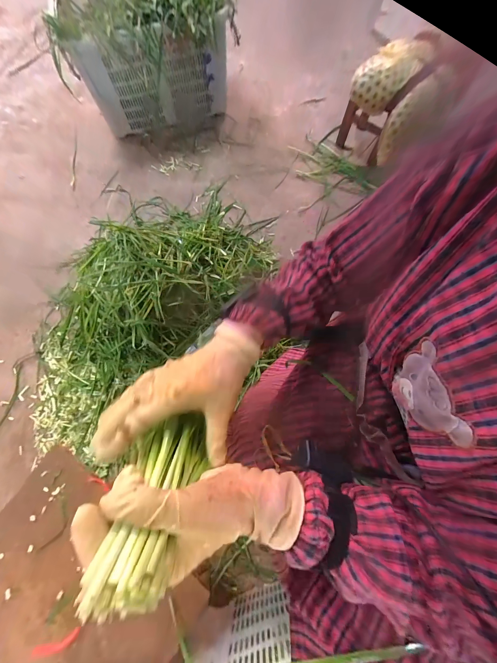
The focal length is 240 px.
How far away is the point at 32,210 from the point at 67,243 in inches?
6.44

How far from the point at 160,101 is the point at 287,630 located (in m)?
2.049

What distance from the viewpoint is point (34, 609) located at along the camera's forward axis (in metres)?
0.440

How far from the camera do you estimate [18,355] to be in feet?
2.848

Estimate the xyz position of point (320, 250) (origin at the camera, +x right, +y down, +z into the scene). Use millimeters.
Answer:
(100, -112, 337)

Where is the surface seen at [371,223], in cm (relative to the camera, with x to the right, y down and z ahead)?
(13.9, -12.2, 27.5)

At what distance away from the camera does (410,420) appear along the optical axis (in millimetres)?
255

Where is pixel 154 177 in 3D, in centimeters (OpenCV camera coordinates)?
(-46.8, -76.4, 120.6)

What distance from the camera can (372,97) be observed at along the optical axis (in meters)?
0.881

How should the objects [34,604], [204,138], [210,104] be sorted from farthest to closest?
[210,104], [204,138], [34,604]

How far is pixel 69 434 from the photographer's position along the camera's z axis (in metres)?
0.763

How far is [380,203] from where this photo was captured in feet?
0.855

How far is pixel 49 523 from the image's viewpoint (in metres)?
0.483

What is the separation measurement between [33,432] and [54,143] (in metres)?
1.435

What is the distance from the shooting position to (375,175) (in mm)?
1054

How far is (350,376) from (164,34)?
64.05 inches

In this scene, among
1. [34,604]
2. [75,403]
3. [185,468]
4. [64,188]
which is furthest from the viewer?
[64,188]

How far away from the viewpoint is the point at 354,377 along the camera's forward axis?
1.254 ft

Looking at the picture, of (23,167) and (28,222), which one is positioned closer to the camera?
(28,222)

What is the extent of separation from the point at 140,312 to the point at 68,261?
0.609 meters

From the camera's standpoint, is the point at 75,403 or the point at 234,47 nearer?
the point at 75,403

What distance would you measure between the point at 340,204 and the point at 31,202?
1283mm

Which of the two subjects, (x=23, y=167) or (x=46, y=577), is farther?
(x=23, y=167)
